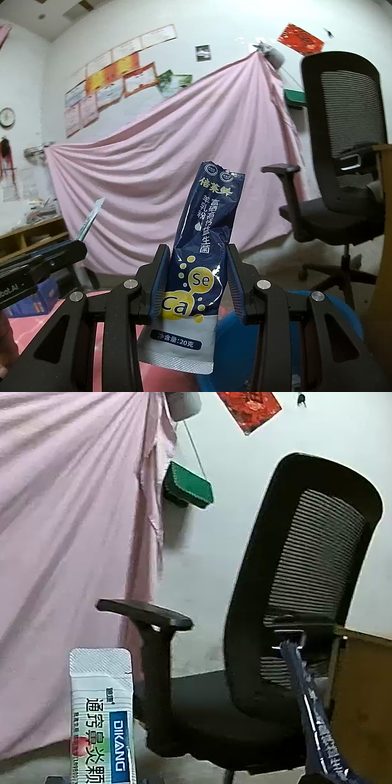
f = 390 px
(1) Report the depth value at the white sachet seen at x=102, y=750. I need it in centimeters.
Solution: 10.5 centimeters
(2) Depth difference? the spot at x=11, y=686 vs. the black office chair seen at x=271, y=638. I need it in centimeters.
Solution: 29.0 centimeters
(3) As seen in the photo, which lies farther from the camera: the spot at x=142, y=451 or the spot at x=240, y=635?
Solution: the spot at x=142, y=451
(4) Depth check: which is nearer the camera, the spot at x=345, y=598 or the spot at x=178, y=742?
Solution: the spot at x=178, y=742
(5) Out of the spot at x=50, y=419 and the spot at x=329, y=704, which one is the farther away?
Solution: the spot at x=50, y=419
